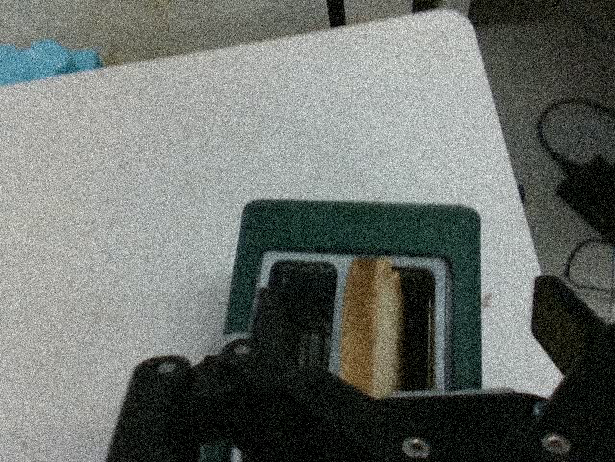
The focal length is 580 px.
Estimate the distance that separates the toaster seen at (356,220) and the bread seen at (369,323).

Between the toaster seen at (356,220) and the bread seen at (369,323), the distance is 3.0 in.

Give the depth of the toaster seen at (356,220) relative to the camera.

The camera is separated from the toaster seen at (356,220) by 11.9 in.

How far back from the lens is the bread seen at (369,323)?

In camera coordinates, the bread seen at (369,323) has a depth of 9.5 in.

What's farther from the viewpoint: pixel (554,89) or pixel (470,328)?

Out of pixel (554,89) and pixel (470,328), the one further from the camera is pixel (554,89).

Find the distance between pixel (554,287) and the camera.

The depth at pixel (554,287) is 6.6 in.

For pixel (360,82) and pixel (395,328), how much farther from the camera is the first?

The depth of pixel (360,82) minus the depth of pixel (395,328) comes out to 10.0 in.

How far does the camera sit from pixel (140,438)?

Pixel (140,438) appears at a camera distance of 4.1 in.

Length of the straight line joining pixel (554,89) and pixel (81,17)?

Measured point to point, pixel (554,89) and pixel (81,17) are 36.3 in apart.

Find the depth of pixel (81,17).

The depth of pixel (81,17) is 38.3 in.

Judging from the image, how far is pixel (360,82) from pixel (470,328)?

Pixel (470,328) lies at a distance from pixel (360,82) of about 12.9 in.

